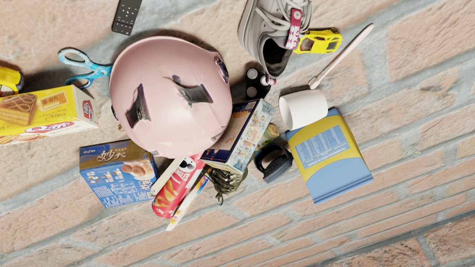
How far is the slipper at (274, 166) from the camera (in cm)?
89.9
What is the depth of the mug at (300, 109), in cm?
79.7
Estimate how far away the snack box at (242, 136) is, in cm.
68.9
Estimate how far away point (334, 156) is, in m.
0.818
